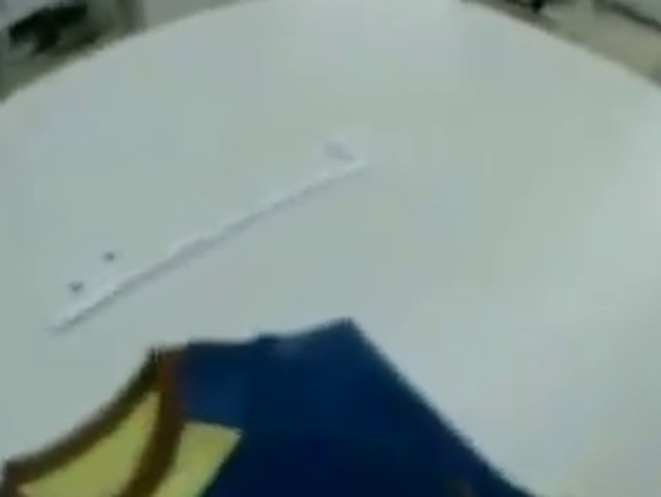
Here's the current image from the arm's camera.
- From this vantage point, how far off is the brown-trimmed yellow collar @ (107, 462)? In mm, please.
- 214 mm
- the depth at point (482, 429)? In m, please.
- 0.21 m
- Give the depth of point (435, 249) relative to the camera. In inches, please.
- 12 in
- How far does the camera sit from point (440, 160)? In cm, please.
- 38 cm
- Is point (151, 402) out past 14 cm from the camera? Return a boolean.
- true
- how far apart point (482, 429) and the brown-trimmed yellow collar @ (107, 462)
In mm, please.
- 201 mm
